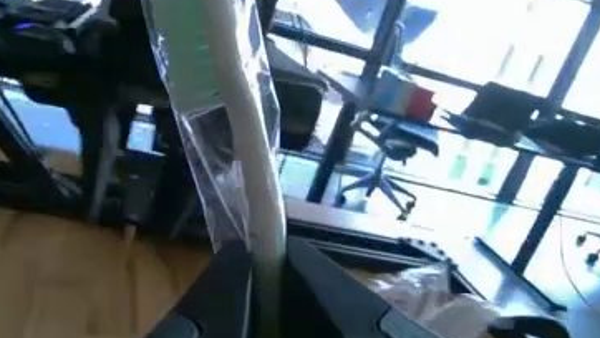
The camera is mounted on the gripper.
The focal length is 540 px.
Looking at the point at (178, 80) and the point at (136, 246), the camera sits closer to the point at (178, 80).
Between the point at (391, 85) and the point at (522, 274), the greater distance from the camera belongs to the point at (522, 274).
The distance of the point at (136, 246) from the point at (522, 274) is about 3.14 m.
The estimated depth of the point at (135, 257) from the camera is 0.52 m.
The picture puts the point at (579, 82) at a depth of 4.10 m.
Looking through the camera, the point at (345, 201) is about 3.32 m away.
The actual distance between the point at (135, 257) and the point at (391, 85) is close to 1.99 m.
